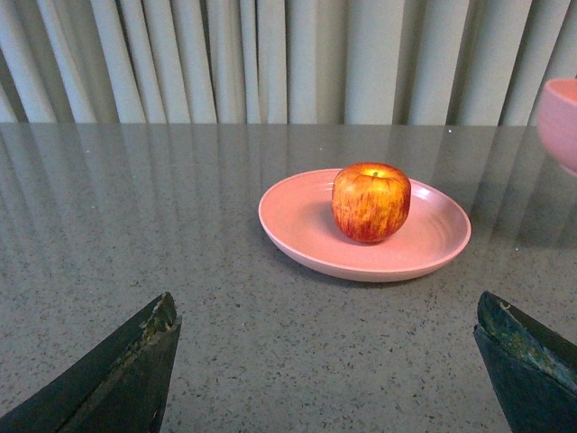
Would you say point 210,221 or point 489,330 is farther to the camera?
point 210,221

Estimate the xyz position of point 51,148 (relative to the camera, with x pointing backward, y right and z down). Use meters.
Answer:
(-0.592, -0.392, -0.122)

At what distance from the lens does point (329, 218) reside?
369mm

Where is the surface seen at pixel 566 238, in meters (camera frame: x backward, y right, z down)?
(-0.353, 0.276, 0.017)

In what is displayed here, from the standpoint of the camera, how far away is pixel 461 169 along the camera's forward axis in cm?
51.8

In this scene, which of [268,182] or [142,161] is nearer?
[268,182]

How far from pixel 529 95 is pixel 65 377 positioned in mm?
832

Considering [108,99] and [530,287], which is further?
[108,99]

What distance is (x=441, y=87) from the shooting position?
0.67 m

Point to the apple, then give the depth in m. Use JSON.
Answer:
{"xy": [370, 201], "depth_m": 0.292}

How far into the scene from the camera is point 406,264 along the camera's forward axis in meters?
0.30

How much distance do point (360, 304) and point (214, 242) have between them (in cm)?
15.0

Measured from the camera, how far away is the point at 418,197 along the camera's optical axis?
1.260 ft

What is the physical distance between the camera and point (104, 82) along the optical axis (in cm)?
68.8

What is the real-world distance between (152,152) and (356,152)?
0.33 metres

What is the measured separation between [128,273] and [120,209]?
0.13 metres

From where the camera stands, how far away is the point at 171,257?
32.0cm

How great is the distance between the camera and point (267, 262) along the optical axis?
1.029ft
